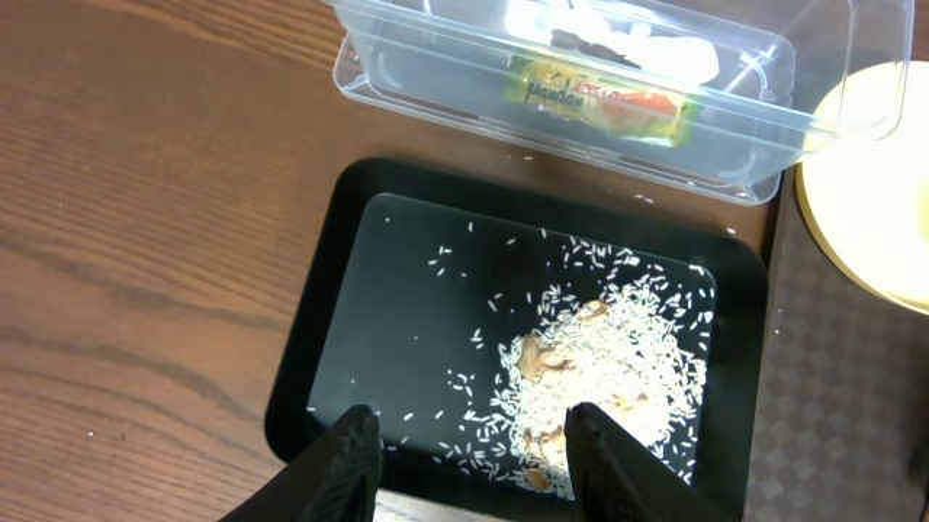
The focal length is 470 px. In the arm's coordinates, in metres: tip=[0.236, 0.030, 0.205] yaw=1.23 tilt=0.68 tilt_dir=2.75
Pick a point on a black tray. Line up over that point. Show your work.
Black tray: pixel (404, 318)
Going straight down, the gripper lands at: (451, 388)
Offset right in the picture ~ -0.032 m
Offset up in the picture ~ 0.045 m
Picture right, in the arm's axes = (cos(yaw), sin(yaw)) = (cos(1.23), sin(1.23)) = (0.334, 0.942)
Picture up, in the arm's axes = (-sin(yaw), cos(yaw)) = (-0.942, 0.334)
Move = offset right * picture right + offset up * picture up = -0.032 * (0.334, 0.942) + 0.045 * (-0.942, 0.334) = (-0.053, -0.015) m
New position = tip + move = (0.236, 0.030) + (-0.053, -0.015) = (0.183, 0.015) m
Length of the move = sqrt((-0.053)**2 + (-0.015)**2) = 0.055 m
Lined up to begin with (within 0.02 m)? 0.055 >= 0.02, so no
